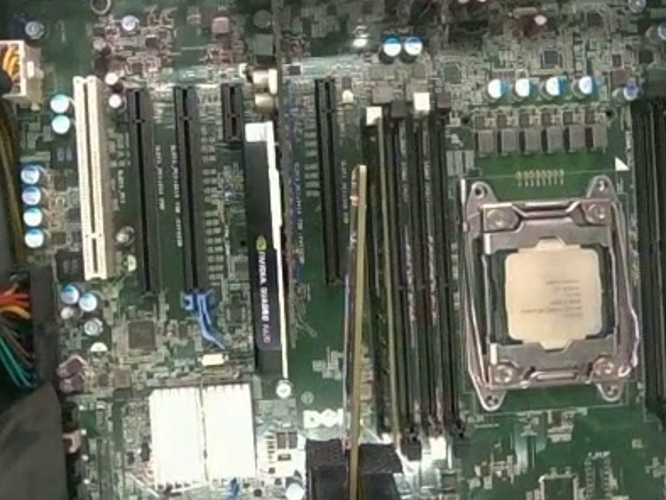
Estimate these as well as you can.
From the viewpoint of this photo, the CPU socket @ <555, 298> is 11.9 inches away.
Between the surface at <78, 391> and the CPU socket @ <555, 298>, the distance is 8.5 inches.
Looking through the camera, the surface at <335, 112> is about 11.3 inches away.
